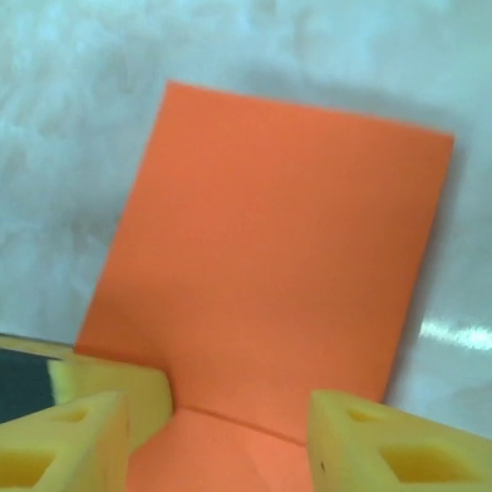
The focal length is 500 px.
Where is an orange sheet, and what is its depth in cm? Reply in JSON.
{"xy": [259, 278], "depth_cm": 15.1}
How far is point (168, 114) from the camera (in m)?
0.172
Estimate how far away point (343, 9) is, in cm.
18.1
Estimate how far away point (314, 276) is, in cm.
14.8
